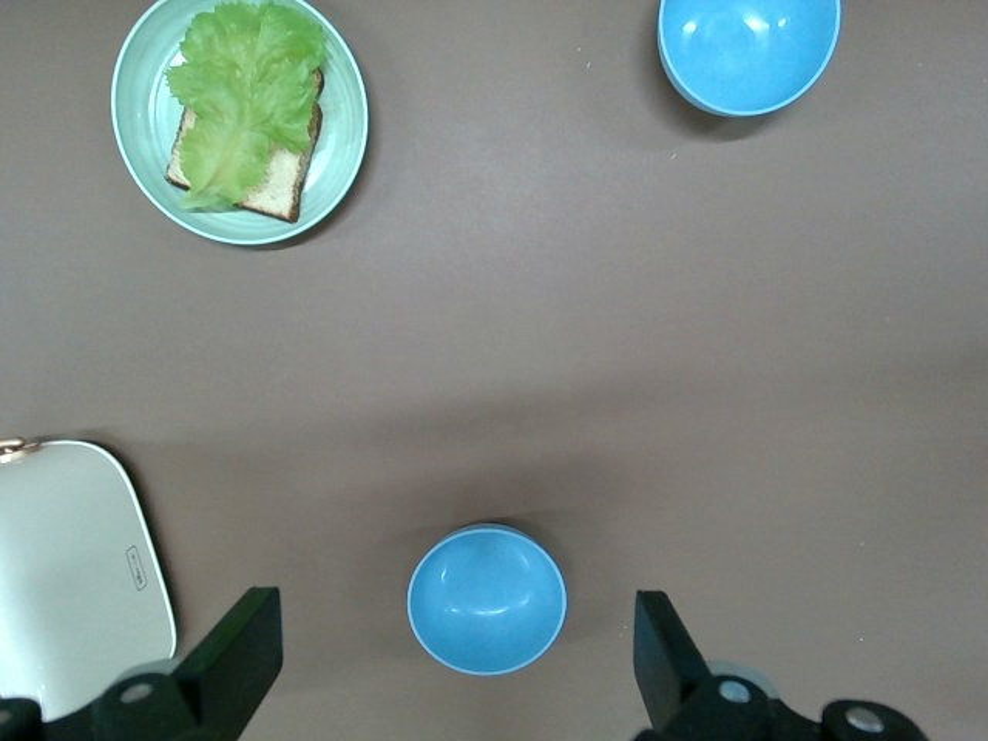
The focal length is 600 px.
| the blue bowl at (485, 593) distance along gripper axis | 36.6cm |
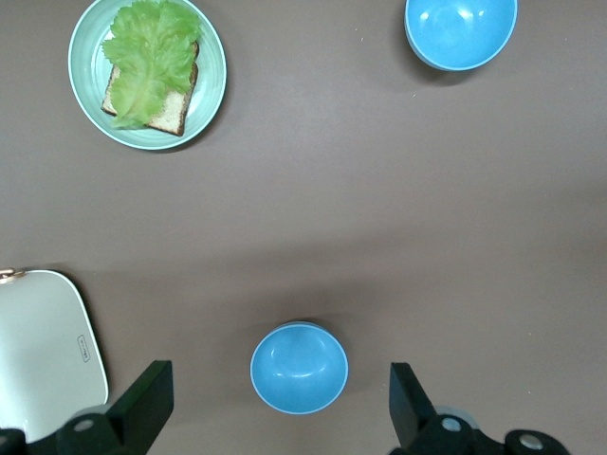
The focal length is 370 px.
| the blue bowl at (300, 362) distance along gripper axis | 36.6cm |
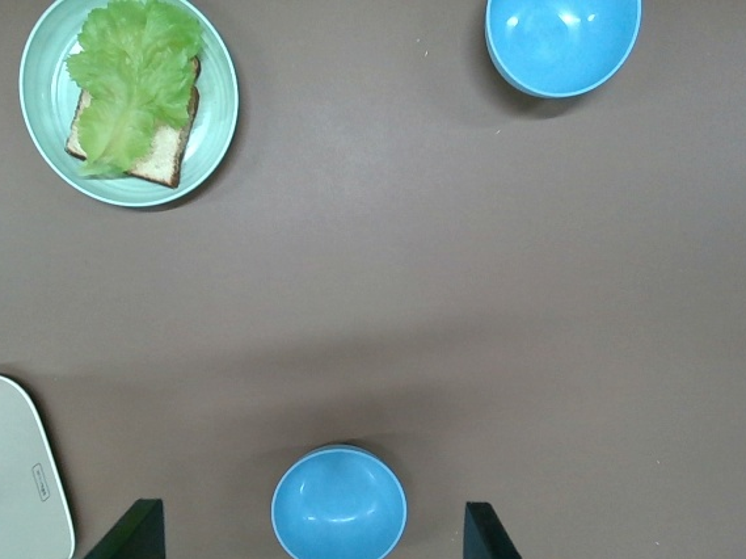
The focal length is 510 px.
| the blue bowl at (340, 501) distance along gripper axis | 36.5cm |
